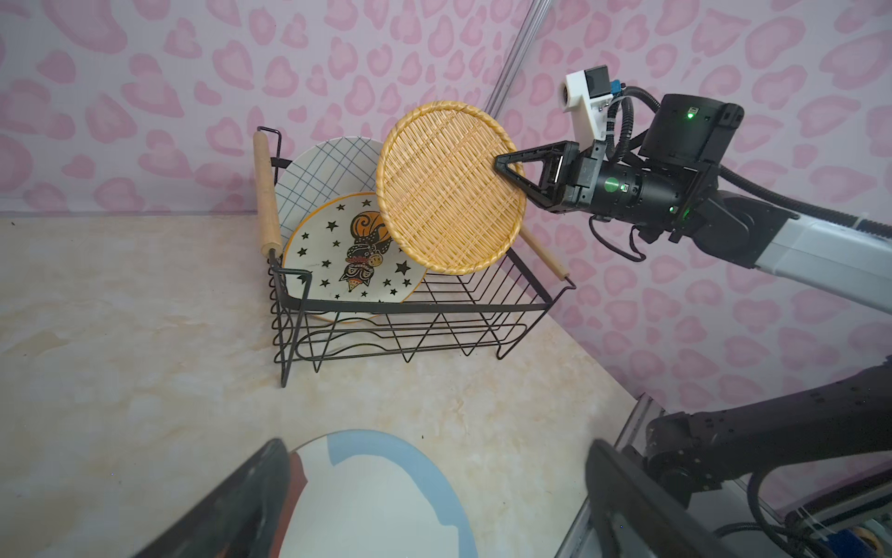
- To put the dish rack at (x=332, y=338) at the light wooden bar handle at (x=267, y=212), which way in the frame must it move? Choose up or down.
(a) up
(b) down
- a
- Which side is the woven plate at (x=453, y=210) on compared to the light wooden bar handle in the image, right or left?
(a) right
(b) left
- a
- Destination is the dish rack at (x=332, y=338). Moving the light wooden bar handle there: closer to the camera or farther from the camera?
(a) closer
(b) farther
- b
- Assume the gripper stays where it is. Does the dish rack at (x=332, y=338) need to move right to align with it?
(a) No
(b) Yes
- b
- Which way in the image, up or down, should the robot move the dish rack at (x=332, y=338) to put it at the woven plate at (x=453, y=210)?
(a) up
(b) down
- a
